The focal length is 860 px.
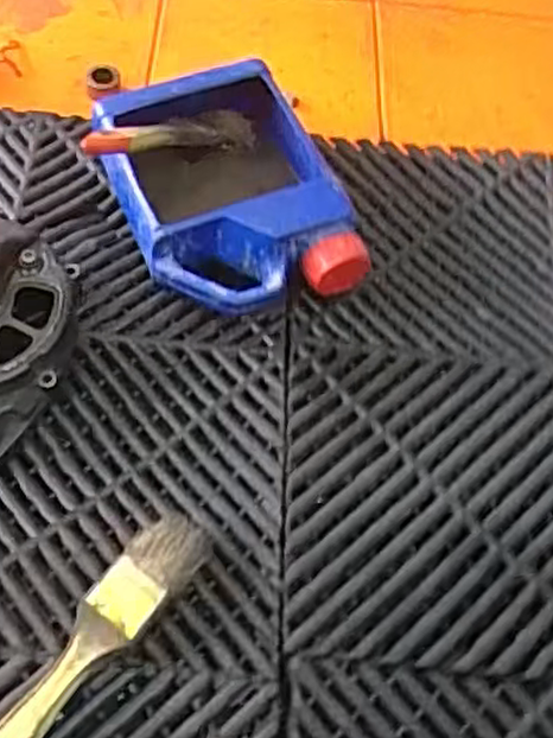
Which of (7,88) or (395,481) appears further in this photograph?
(7,88)

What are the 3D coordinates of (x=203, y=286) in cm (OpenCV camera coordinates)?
(-4.8, -5.4, 55.4)

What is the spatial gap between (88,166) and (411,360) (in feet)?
0.914

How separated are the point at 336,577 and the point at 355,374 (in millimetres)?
134

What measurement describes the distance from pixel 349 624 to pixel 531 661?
0.099 metres

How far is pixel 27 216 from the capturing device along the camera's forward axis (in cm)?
61.5

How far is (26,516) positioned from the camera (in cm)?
50.7

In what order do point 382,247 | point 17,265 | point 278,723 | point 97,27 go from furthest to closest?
1. point 97,27
2. point 382,247
3. point 17,265
4. point 278,723

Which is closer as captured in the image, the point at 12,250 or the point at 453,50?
the point at 12,250

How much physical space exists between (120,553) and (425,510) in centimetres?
18.6

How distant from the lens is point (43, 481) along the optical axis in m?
0.521

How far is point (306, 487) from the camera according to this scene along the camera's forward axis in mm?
538

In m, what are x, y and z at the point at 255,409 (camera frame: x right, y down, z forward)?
(-0.014, 0.025, 0.557)

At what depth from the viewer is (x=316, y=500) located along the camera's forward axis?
0.537 meters

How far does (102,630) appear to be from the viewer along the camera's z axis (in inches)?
18.33

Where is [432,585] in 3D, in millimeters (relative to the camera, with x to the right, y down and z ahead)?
(88, 123, 523)

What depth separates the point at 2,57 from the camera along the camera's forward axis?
26.52 inches

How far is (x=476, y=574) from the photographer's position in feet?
1.739

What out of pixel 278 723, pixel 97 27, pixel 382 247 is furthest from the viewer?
pixel 97 27

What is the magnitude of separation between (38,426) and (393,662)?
0.247 metres

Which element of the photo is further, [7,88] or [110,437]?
[7,88]

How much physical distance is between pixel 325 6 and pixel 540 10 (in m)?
0.208

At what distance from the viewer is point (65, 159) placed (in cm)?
64.1
